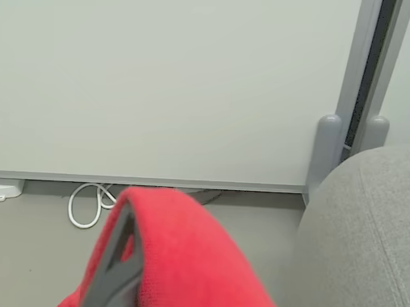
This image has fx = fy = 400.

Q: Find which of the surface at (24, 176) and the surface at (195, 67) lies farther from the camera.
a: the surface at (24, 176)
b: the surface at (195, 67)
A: a
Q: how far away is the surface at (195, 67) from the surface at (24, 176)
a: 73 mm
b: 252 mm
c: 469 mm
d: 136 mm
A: c
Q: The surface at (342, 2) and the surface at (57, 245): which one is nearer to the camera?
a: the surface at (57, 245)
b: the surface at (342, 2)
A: b
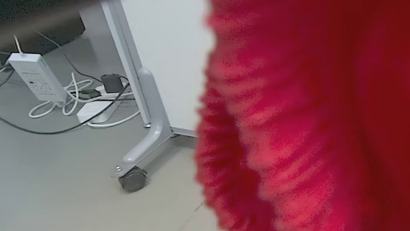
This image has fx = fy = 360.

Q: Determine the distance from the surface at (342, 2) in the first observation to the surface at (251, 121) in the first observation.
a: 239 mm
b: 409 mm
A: a
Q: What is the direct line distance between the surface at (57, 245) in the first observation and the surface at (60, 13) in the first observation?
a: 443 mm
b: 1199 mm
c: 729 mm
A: a
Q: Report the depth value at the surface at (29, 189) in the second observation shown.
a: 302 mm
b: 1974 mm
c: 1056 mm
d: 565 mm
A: c
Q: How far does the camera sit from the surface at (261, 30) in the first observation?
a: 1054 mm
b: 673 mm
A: b
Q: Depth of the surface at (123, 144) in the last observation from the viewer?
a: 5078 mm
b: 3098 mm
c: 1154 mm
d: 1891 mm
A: c
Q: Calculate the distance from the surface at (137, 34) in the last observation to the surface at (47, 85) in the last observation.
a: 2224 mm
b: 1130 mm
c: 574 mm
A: c
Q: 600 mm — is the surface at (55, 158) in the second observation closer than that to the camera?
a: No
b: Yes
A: a
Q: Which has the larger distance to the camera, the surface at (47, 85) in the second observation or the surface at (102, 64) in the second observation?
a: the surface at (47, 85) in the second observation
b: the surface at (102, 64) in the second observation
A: b
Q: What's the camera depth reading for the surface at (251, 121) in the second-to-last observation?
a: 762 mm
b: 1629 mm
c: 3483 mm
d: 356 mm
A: a
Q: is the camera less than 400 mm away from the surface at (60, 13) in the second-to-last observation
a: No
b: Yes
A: a
